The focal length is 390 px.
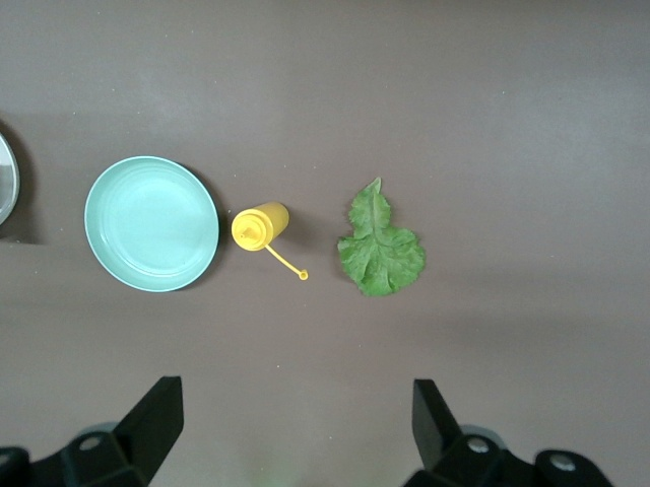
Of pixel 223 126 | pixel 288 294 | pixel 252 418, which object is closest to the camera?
pixel 223 126

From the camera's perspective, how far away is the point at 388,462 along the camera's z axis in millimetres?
650

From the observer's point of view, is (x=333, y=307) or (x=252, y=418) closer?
(x=333, y=307)

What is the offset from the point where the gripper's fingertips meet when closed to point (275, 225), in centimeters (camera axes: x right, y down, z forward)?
(-5.1, -8.3, 30.7)

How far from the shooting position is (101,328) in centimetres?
62.7

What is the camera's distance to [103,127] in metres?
0.57

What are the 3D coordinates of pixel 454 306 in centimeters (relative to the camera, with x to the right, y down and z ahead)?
(19.2, 9.4, 59.4)

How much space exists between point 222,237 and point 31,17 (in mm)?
400

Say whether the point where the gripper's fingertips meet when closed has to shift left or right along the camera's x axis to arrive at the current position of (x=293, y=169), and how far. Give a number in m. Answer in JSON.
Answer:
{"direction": "left", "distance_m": 0.039}

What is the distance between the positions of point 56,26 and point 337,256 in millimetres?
510

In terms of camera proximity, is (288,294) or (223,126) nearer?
(223,126)

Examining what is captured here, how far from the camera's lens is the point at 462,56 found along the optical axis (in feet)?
1.73

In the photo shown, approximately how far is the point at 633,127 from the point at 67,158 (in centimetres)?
80.7

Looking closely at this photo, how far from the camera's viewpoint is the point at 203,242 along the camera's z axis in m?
0.58

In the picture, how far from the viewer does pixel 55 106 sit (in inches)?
22.21

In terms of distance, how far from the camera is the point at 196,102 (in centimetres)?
55.4

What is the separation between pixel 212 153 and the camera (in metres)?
0.57

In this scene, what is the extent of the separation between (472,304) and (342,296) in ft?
0.65

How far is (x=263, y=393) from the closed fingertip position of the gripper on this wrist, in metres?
0.51

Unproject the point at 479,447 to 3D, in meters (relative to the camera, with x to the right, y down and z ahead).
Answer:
(0.040, 0.053, 0.102)

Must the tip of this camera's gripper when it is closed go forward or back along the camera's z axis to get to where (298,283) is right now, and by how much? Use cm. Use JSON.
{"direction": "forward", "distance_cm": 43.5}

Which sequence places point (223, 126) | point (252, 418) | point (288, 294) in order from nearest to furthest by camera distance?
point (223, 126) < point (288, 294) < point (252, 418)

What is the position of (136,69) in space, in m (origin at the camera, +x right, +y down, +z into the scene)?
(-0.269, -0.248, 0.549)

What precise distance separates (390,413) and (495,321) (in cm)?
22.2

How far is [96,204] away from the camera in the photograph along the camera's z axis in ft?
1.87

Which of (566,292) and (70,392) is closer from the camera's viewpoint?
(566,292)

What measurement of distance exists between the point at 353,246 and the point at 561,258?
1.000 feet
